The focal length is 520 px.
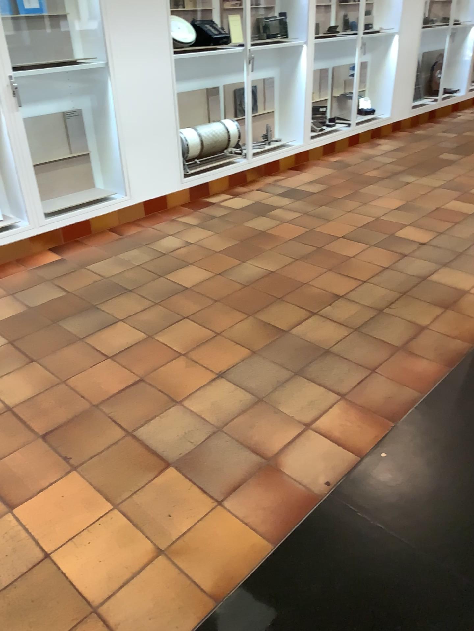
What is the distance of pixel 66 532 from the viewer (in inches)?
66.2

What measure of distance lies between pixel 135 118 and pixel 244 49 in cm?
136

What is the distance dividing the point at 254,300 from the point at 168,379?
831 mm

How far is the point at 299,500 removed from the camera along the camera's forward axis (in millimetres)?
1781

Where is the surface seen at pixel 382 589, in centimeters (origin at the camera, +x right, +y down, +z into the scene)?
(42, 80, 149)

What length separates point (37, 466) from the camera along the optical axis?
1.93 meters

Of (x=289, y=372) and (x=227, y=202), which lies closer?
(x=289, y=372)

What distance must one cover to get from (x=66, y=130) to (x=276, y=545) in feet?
11.6

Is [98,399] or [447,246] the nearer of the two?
[98,399]

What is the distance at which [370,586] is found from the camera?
4.92 feet

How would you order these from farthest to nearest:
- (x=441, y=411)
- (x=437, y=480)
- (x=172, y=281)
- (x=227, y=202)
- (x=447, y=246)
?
(x=227, y=202) > (x=447, y=246) > (x=172, y=281) > (x=441, y=411) > (x=437, y=480)

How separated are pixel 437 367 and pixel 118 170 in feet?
9.17

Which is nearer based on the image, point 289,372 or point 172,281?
point 289,372

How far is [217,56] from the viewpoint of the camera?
460 centimetres

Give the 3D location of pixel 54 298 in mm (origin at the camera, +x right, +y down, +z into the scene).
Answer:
(-1077, -62, 3111)

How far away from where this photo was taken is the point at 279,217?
13.9 ft

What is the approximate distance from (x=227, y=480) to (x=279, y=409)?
0.44m

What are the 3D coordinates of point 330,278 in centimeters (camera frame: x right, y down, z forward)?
(58, -19, 323)

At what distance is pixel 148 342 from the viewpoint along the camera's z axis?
2.66 m

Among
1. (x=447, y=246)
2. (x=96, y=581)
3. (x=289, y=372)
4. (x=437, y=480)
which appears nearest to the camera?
(x=96, y=581)

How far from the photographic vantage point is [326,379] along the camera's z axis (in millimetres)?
2365

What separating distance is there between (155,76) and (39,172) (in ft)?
3.79

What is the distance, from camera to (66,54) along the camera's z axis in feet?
12.4
